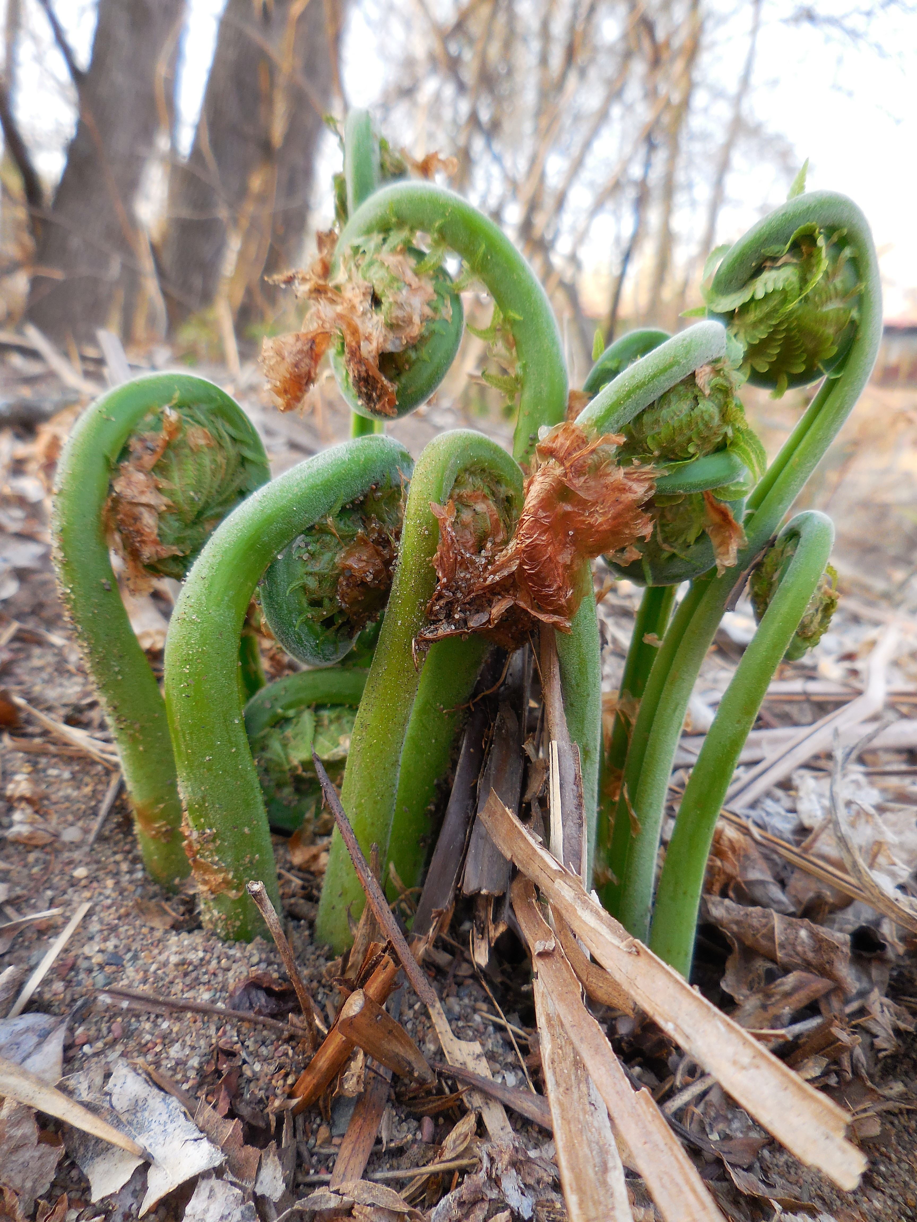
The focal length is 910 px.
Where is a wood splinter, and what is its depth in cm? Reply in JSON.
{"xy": [286, 958], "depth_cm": 14.7}
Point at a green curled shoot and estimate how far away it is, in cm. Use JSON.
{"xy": [369, 324], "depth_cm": 15.8}
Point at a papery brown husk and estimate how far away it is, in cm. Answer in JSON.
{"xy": [539, 541], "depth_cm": 14.3}
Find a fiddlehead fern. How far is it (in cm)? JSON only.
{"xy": [757, 534], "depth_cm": 16.8}
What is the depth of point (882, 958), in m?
0.187
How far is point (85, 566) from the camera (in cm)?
16.7
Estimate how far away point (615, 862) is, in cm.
18.7
